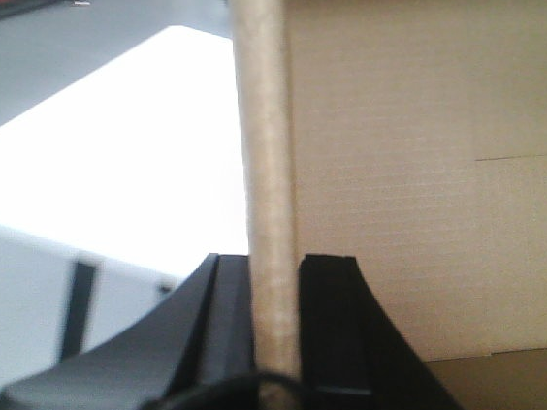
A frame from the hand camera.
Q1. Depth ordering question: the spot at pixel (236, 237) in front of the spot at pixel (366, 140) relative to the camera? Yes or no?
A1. No.

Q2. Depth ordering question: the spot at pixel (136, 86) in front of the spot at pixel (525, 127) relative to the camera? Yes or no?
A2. No.

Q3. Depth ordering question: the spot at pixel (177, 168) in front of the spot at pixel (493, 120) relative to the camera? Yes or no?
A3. No.

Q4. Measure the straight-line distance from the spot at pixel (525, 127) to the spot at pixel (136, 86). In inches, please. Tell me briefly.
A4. 27.3 in or so.

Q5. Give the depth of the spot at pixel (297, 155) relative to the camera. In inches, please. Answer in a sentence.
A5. The depth is 11.9 in.

